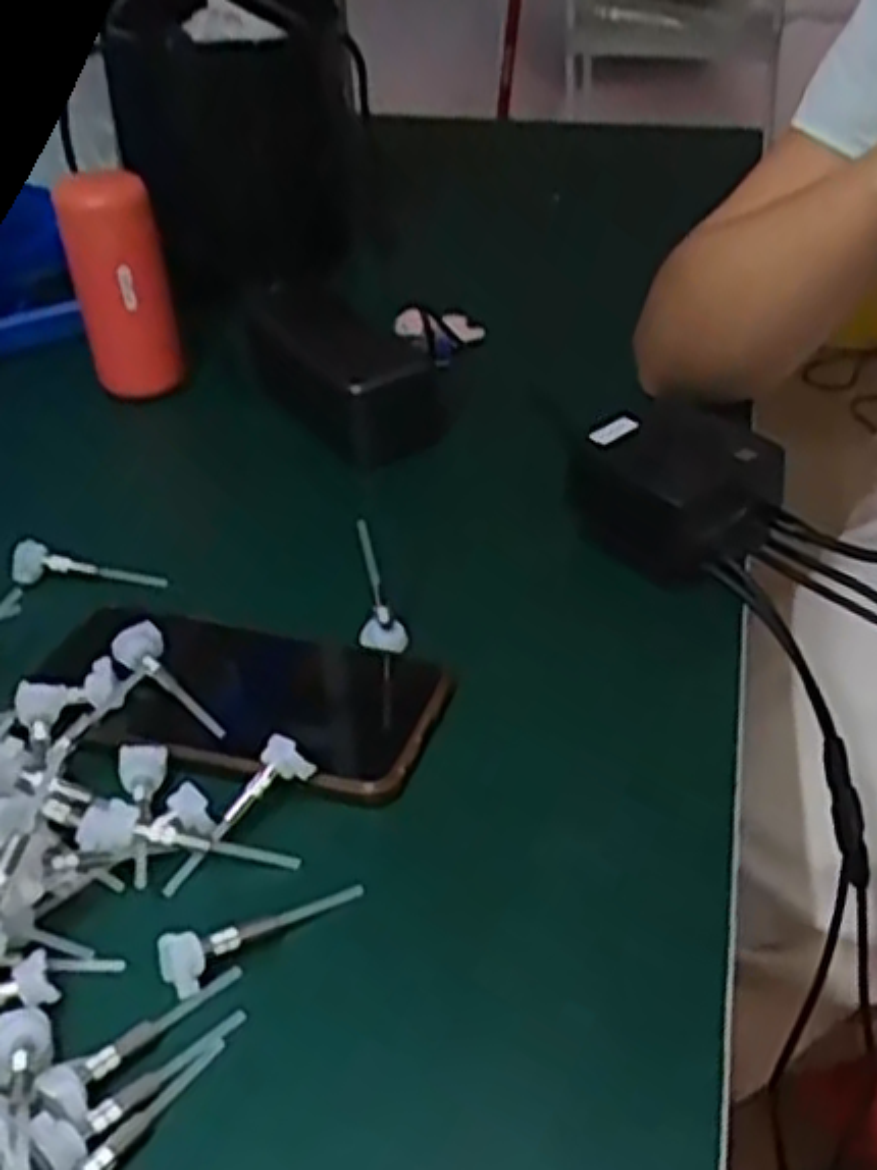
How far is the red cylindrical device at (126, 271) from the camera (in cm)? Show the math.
Opposite edges: (92, 170), (150, 399)
Actual span: about 13.2 cm
Span in the image = sqrt((150 - 92)^2 + (399 - 170)^2) = 236 px
Focal length: about 1220 px
Depth = focal length * actual span / span in the image = 1220 * 13.2 / 236 = 68.2 cm
